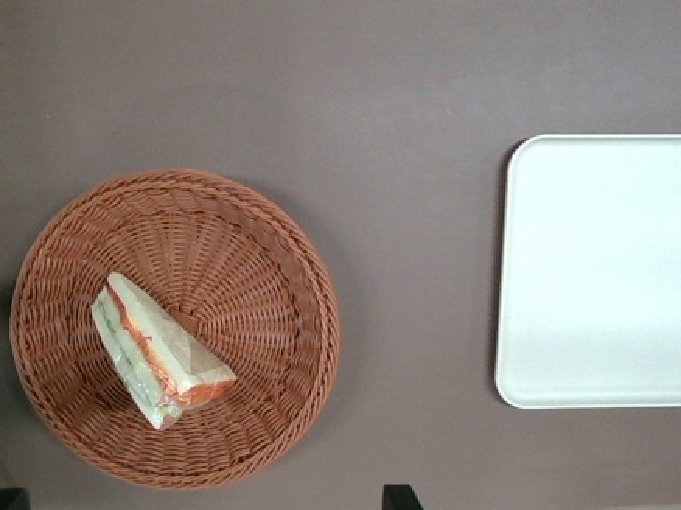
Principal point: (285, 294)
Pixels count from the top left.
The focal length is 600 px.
### so where's the sandwich relative to the camera? x, y, z please, in inches, axes x right, y down, z forward.
(-3.5, 2.5, 18.8)

